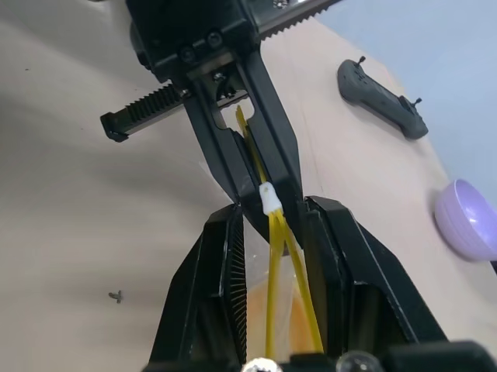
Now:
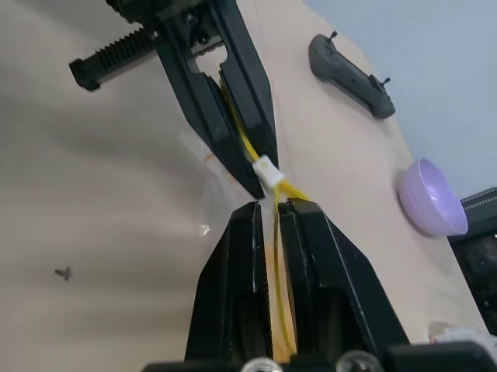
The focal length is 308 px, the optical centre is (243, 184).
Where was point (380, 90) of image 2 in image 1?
[412, 111]
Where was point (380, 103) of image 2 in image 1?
[412, 124]
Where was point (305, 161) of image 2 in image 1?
[336, 185]
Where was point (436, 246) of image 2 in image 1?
[478, 272]
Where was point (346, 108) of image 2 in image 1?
[376, 130]
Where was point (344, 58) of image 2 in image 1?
[373, 81]
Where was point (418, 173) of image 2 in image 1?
[454, 195]
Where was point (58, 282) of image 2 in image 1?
[111, 303]
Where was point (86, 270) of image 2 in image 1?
[134, 292]
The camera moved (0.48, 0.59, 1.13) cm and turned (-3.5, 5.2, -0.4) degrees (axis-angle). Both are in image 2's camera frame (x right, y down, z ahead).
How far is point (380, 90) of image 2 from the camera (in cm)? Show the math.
In image 1: (412, 111)
Lens distortion: small
Without the rotation = (412, 111) rotated by (3.5, -5.2, 0.4) degrees = (380, 96)
Disparity in y = 96 - 90 = 6 px, too small to triangulate
Depth by eye ~ 54.3 cm
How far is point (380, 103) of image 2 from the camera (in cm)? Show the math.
In image 1: (412, 124)
Lens distortion: small
Without the rotation = (412, 124) rotated by (3.5, -5.2, 0.4) degrees = (380, 108)
Disparity in y = 108 - 103 = 5 px, too small to triangulate
Depth by eye ~ 52.5 cm
